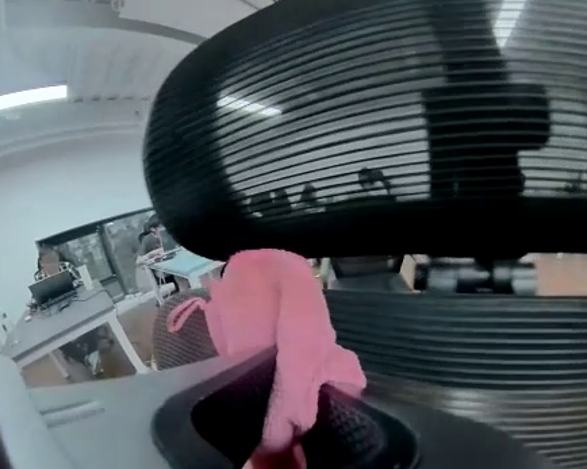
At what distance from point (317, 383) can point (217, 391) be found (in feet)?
0.15

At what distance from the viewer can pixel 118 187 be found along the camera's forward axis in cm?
242.0

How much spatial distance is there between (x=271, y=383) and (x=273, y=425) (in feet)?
0.07

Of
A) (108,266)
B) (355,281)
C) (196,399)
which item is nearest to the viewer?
(196,399)

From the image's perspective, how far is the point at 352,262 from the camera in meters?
1.36

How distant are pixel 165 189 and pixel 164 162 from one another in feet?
0.05

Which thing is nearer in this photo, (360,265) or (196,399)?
(196,399)

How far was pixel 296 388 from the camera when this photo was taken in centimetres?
7.7

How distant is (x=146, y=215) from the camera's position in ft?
9.29

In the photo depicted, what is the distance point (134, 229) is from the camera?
8.817ft

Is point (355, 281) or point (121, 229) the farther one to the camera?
point (121, 229)

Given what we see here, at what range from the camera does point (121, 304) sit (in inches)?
92.27

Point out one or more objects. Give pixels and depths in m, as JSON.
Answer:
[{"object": "pink cloth", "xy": [269, 315], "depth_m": 0.099}]

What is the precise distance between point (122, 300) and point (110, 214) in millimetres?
1301

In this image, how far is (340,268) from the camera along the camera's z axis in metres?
1.38

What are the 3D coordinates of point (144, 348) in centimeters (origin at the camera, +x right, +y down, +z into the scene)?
(-145.9, 107.7, 153.8)

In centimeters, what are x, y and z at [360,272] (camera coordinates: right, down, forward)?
(46.2, 25.7, 135.0)

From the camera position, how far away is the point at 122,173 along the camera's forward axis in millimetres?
2445
